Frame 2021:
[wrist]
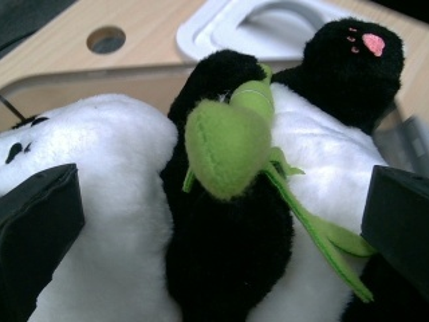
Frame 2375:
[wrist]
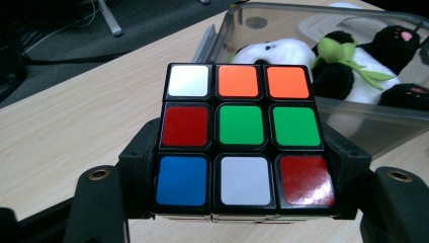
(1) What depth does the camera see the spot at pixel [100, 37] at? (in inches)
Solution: 63.3 inches
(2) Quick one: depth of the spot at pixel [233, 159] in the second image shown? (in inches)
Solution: 3.0 inches
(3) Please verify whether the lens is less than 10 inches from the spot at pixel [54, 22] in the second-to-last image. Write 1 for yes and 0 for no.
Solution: 0
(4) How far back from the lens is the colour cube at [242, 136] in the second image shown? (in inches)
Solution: 3.2 inches
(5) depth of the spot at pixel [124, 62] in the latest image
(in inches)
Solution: 17.1 inches
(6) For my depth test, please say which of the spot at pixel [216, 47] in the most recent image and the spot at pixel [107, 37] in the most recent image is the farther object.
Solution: The spot at pixel [107, 37] in the most recent image
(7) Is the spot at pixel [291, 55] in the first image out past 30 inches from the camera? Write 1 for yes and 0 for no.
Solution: 0
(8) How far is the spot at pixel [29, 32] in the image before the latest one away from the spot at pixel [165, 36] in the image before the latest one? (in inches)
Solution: 47.6 inches
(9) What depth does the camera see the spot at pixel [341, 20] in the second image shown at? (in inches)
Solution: 10.9 inches
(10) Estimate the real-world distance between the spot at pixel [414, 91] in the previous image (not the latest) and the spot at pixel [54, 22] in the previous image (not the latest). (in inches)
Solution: 17.6 inches
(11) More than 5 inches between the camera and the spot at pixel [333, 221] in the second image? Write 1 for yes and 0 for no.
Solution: 1
